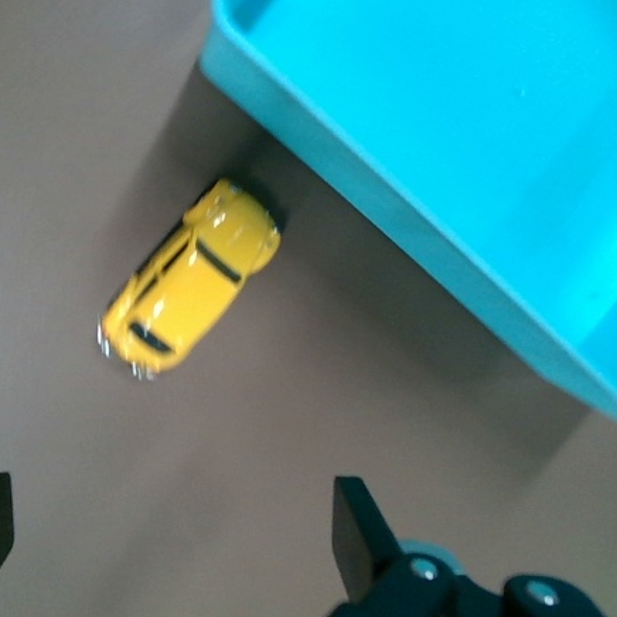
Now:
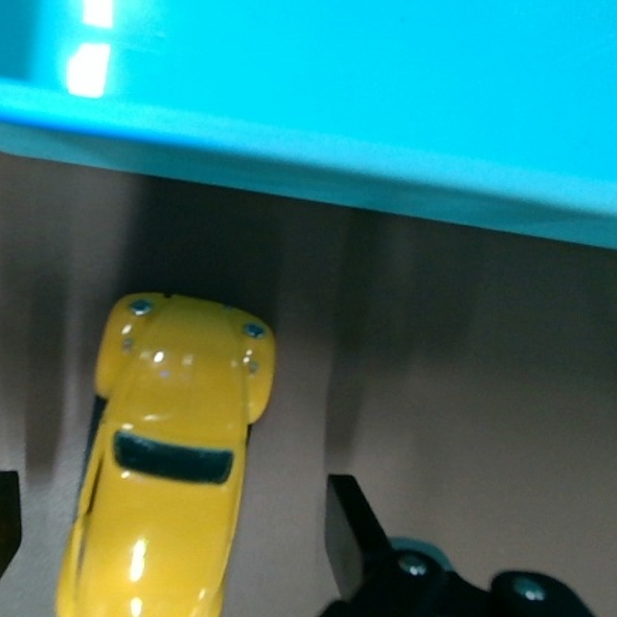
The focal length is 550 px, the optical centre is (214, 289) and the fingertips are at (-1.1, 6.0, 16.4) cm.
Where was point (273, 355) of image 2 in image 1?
[278, 245]
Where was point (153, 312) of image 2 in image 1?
[238, 194]
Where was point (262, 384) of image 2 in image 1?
[267, 255]
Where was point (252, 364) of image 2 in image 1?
[269, 243]
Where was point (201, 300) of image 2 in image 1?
[258, 202]
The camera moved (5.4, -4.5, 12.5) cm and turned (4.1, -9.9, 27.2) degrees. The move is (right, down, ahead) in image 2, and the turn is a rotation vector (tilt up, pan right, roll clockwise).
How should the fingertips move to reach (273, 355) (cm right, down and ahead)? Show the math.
In image 1: (278, 245)
Lens distortion: small
With the camera's turn undone = (278, 245) rotated by (-4.1, 9.9, -27.2) degrees = (354, 235)
Parallax in y = 235 - 355 = -120 px
Pixels from centre = 235 - 289 = -54 px
Depth = (focal length * move down - pixels from centre * move ahead) / parallax = (550 * (-4.5) - (-54) * 12.5) / (-120) = (-2475 - (-675)) / (-120) = -1800 / (-120) = 15.0 cm
Right of the camera = (x - centre x) * depth / focal length = (273 - 214) * 15.0 / 550 = 1.6 cm
Down from the camera = (y - centre y) * depth / focal length = (355 - 289) * 15.0 / 550 = 1.8 cm
From the fingertips = (right, down, depth) - fingertips = (1.6, 1.8, 15.0) - (-1.1, 6.0, 16.4) = (2.7, -4.2, -1.4) cm
Is that point where the fingertips would close? no
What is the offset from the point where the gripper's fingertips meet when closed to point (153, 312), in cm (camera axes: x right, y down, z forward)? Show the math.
In image 1: (238, 194)
Lens distortion: small
With the camera's turn undone = (238, 194) rotated by (-4.1, 9.9, -27.2) degrees = (293, 209)
Parallax in x = 293 - 153 = 140 px
Pixels from centre = 293 - 214 = 79 px
Depth = (focal length * move right - pixels from centre * move ahead) / parallax = (550 * 5.4 - 79 * 12.5) / 140 = (2970 - 987.5) / 140 = 1982.5 / 140 = 14.2 cm
Right of the camera = (x - centre x) * depth / focal length = (153 - 214) * 14.2 / 550 = -1.6 cm
Down from the camera = (y - centre y) * depth / focal length = (312 - 289) * 14.2 / 550 = 0.6 cm
From the fingertips = (right, down, depth) - fingertips = (-1.6, 0.6, 14.2) - (-1.1, 6.0, 16.4) = (-0.5, -5.4, -2.2) cm
Is that point where the fingertips would close? no
